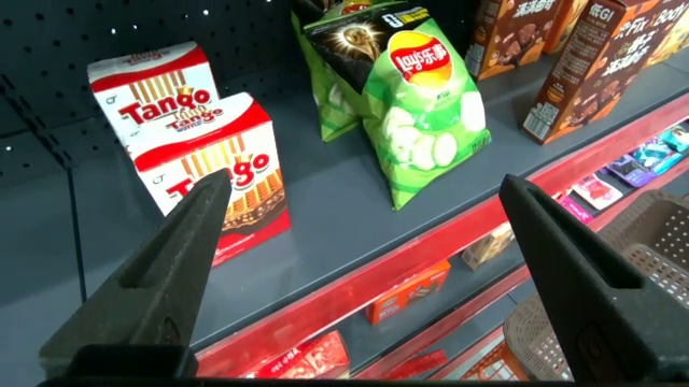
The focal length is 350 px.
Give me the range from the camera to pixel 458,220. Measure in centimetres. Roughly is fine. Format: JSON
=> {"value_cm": 38}
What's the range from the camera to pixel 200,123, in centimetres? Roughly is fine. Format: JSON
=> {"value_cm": 26}
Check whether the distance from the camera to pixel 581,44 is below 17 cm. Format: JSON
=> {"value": false}
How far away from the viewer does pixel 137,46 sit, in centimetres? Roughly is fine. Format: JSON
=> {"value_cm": 38}
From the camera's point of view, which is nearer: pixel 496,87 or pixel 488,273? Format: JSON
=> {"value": "pixel 496,87"}
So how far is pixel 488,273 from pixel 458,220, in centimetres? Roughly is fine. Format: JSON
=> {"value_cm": 55}
